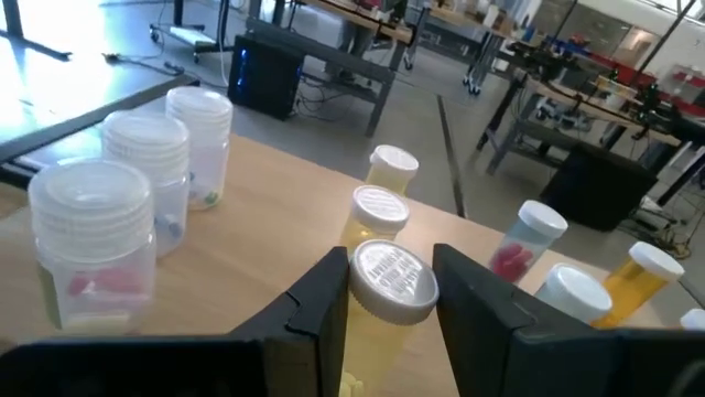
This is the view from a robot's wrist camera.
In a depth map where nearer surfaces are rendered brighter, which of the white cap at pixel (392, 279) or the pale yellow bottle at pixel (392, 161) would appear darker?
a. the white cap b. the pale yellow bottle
b.

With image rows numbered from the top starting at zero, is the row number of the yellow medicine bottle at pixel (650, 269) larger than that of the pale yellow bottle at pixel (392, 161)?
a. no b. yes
b.

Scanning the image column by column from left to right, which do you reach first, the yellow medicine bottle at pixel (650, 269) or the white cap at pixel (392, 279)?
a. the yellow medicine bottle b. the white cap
b.

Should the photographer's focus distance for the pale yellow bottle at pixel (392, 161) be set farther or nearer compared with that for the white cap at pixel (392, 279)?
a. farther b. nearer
a.

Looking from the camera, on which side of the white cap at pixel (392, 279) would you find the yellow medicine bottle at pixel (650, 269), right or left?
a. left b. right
b.

